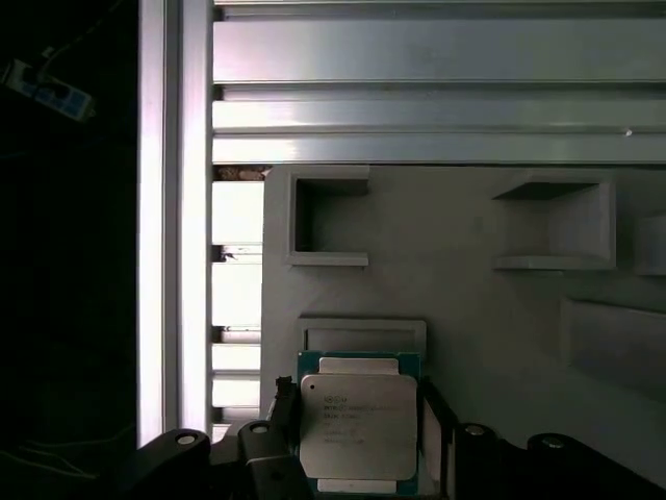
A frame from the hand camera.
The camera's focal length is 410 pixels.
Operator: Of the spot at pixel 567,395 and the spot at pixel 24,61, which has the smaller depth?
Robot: spot at pixel 567,395
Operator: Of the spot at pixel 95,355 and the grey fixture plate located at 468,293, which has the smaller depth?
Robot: grey fixture plate located at 468,293
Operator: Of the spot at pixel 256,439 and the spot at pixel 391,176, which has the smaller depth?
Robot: spot at pixel 256,439
